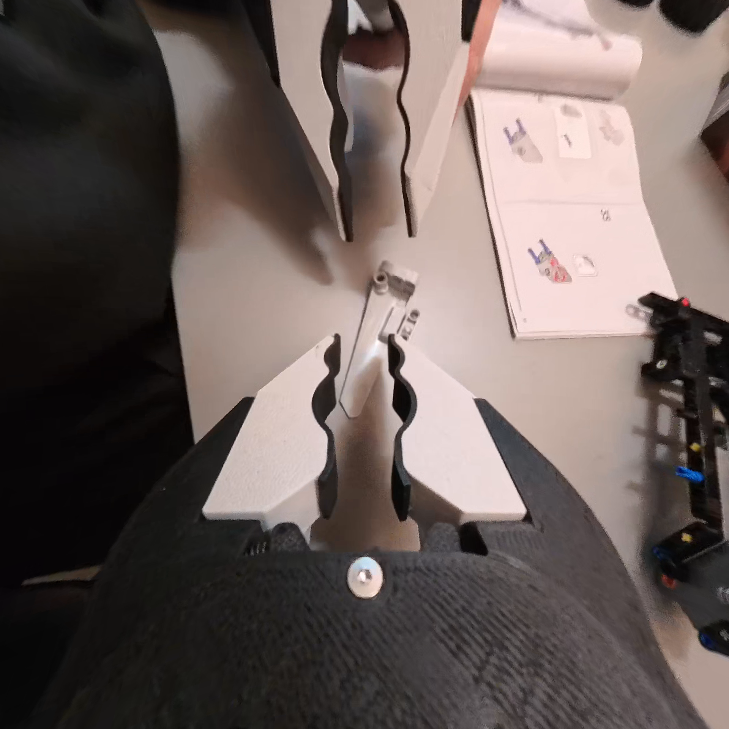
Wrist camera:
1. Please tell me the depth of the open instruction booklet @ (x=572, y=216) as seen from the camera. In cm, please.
It's 21.5 centimetres away.
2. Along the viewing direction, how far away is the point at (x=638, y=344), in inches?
The point at (x=638, y=344) sits about 7.8 inches away.
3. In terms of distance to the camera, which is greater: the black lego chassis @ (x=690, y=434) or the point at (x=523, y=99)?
The more distant is the point at (x=523, y=99).
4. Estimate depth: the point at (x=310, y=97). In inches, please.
The camera is 4.9 inches from the point at (x=310, y=97).
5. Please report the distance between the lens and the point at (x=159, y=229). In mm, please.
Depth: 157 millimetres.
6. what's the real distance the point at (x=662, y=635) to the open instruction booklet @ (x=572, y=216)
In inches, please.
Looks like 9.9 inches.
